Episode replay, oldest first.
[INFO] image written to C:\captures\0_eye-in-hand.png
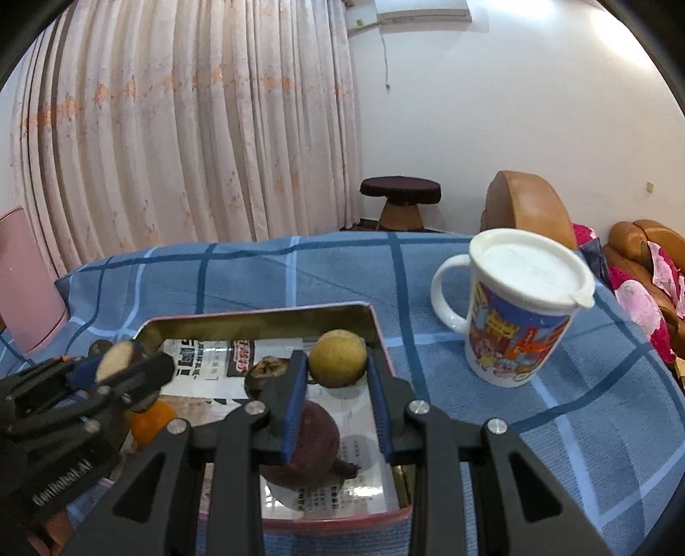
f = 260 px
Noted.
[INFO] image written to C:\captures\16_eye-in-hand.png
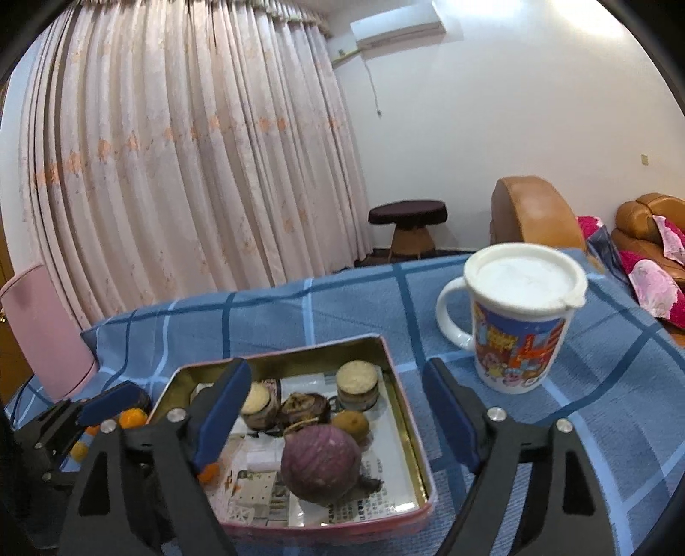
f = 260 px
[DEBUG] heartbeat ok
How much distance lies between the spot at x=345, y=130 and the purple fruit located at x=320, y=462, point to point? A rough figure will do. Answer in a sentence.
The estimated distance from the purple fruit located at x=320, y=462 to the spot at x=345, y=130 is 2.47 m.
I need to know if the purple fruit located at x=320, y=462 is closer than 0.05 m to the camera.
no
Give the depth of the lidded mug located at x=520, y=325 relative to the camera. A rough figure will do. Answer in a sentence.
The z-distance from the camera to the lidded mug located at x=520, y=325 is 0.13 m.
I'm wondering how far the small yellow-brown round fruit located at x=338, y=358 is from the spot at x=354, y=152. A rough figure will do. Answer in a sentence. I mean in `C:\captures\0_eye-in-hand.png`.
distance from the spot at x=354, y=152 to the small yellow-brown round fruit located at x=338, y=358 is roughly 2.41 m
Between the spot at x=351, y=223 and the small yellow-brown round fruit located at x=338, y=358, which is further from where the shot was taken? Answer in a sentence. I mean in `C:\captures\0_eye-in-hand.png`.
Of the small yellow-brown round fruit located at x=338, y=358 and the spot at x=351, y=223, the camera is farther from the spot at x=351, y=223.
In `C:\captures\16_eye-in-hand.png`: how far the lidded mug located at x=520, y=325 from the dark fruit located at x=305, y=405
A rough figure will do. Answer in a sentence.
Measured in 3D, the distance from the lidded mug located at x=520, y=325 to the dark fruit located at x=305, y=405 is 0.16 m.
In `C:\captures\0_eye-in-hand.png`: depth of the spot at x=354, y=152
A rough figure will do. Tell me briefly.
The spot at x=354, y=152 is at a depth of 2.13 m.
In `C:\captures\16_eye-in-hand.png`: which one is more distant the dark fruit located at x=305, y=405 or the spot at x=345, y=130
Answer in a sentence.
Of the dark fruit located at x=305, y=405 and the spot at x=345, y=130, the one with the larger depth is the spot at x=345, y=130.
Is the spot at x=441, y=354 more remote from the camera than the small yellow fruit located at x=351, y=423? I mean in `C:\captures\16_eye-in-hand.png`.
yes
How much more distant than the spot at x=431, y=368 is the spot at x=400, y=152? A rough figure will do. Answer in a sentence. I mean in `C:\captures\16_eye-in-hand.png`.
Behind the spot at x=431, y=368, at a greater camera distance, sits the spot at x=400, y=152, by 1.99 m.
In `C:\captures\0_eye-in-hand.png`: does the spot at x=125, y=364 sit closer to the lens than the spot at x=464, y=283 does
yes
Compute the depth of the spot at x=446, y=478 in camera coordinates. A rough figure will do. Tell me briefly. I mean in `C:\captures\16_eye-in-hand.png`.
The spot at x=446, y=478 is at a depth of 0.13 m.
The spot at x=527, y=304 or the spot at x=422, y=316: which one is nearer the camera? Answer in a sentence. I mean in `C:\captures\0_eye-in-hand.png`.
Of the two, the spot at x=527, y=304 and the spot at x=422, y=316, the one nearest the camera is the spot at x=527, y=304.
